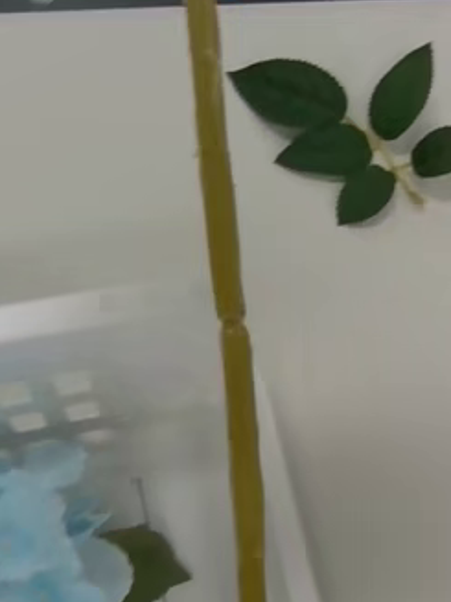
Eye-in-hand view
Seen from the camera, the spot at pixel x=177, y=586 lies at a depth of 34.3cm.
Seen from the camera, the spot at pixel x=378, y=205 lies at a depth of 43.5cm.
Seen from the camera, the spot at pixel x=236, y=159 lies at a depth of 44.0cm.
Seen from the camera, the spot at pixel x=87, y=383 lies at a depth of 31.6cm.
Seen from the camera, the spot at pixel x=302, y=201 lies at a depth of 43.4cm.
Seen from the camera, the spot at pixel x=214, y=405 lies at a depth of 37.5cm.
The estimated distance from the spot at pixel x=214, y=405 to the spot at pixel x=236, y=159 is 15.3cm.
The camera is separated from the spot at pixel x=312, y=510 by 37.0cm.
